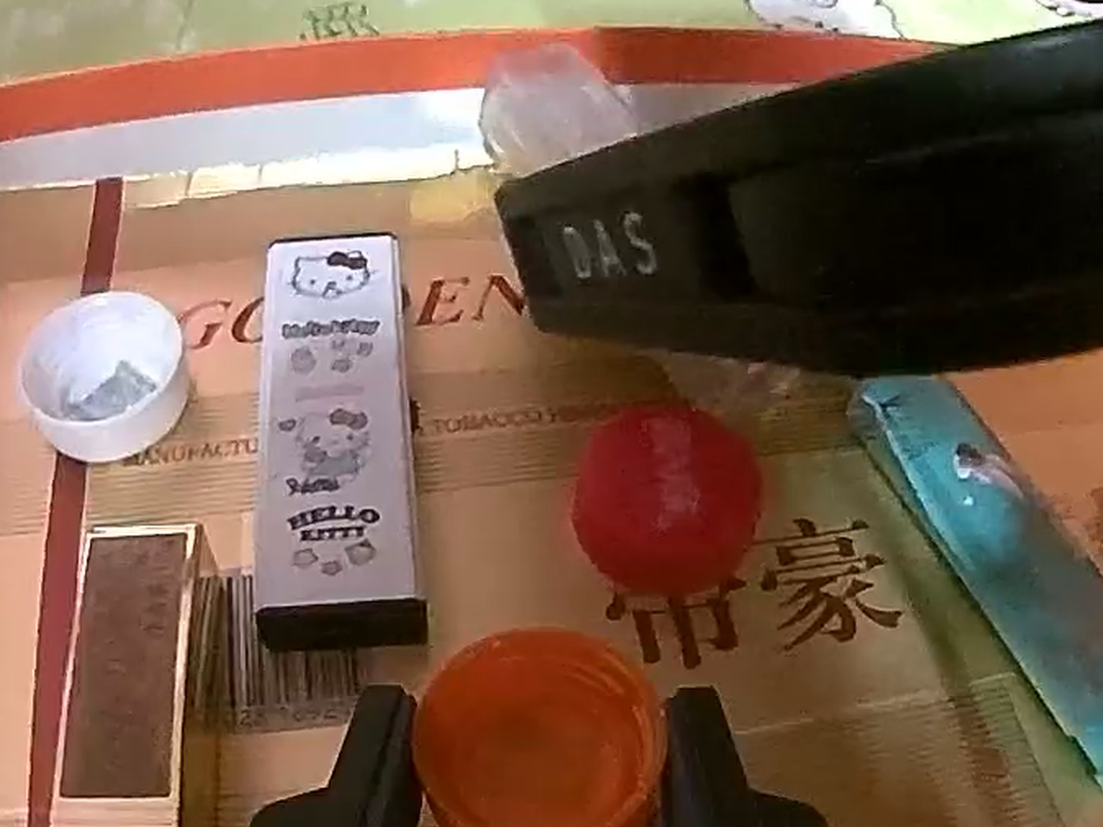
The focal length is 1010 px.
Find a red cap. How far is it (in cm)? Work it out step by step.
Position in the image: (668, 490)
Edge pixels: (666, 402), (666, 595)
Size in pixels = 595 - 402 = 193 px
Physical size: about 3.1 cm
Distance = focal length * physical size / size in pixels = 1010 * 3.1 / 193 = 16.2 cm
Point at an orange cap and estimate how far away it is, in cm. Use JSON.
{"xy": [542, 734], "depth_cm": 12.0}
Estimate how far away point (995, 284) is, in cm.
6.2
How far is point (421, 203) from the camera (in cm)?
20.7
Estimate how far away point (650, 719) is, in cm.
11.8
